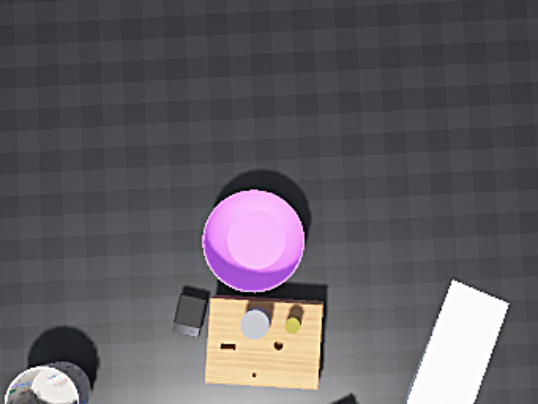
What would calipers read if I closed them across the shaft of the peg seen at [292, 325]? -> 0.6 inches.
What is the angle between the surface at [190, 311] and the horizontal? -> 0 deg.
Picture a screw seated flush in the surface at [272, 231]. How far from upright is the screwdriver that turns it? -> 0 deg.
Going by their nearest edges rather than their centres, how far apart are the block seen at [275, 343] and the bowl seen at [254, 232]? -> 0.3 inches.
